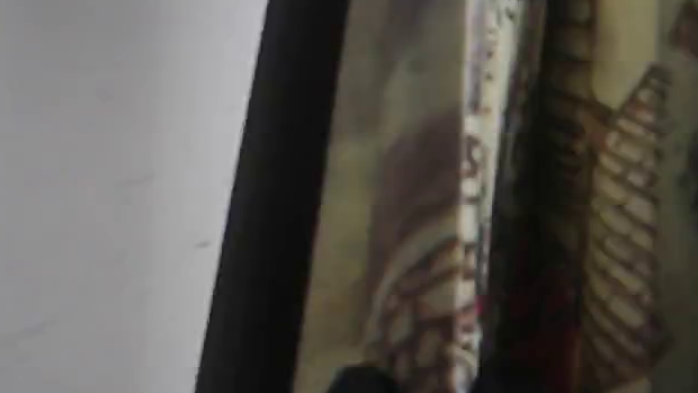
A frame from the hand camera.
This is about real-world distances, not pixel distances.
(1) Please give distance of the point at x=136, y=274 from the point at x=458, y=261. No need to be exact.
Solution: 14 cm
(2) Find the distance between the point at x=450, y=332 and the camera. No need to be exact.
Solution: 11 cm
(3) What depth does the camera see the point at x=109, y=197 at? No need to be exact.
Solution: 23 cm
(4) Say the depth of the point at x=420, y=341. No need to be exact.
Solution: 11 cm
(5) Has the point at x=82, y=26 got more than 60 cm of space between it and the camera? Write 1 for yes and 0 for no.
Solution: 0
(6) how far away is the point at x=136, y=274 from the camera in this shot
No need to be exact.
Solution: 23 cm
